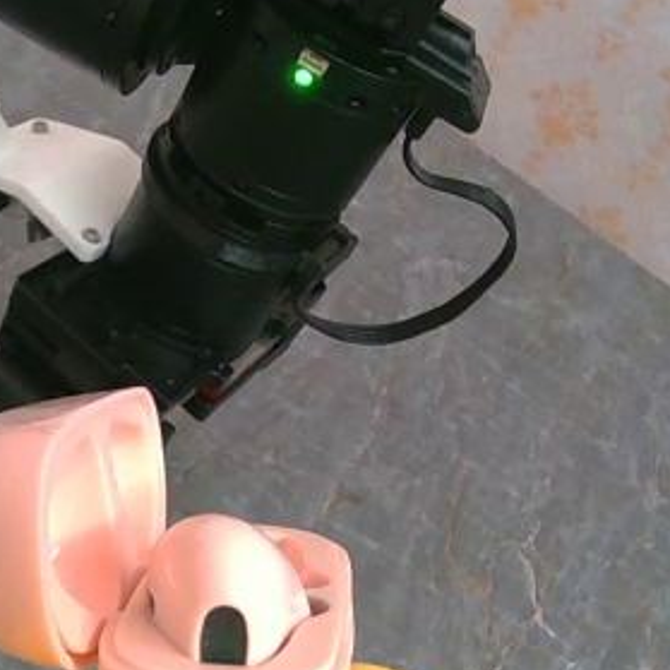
Q: Would the lid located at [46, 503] survive a crop that discards the left half of the image?
A: No.
Q: Tap the pink earbud located at [226, 591] on its side farthest from the lid. Does it scoot left or right as the camera sees it?
A: Left.
